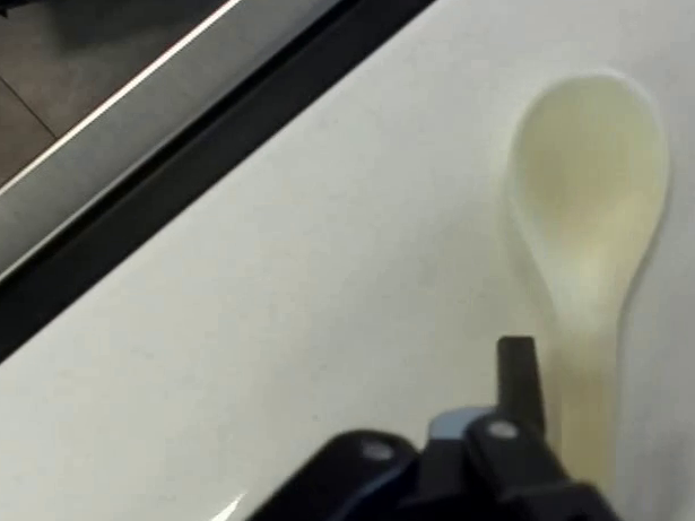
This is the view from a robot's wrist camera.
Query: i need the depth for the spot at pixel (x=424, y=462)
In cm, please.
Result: 12.3 cm
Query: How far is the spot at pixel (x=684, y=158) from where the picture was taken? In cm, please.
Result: 18.7 cm
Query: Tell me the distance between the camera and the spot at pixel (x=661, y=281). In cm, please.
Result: 18.8 cm
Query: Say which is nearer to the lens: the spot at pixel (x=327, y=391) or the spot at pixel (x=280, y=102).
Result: the spot at pixel (x=327, y=391)
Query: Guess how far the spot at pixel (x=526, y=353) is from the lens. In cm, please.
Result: 15.0 cm
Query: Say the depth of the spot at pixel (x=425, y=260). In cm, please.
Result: 18.7 cm
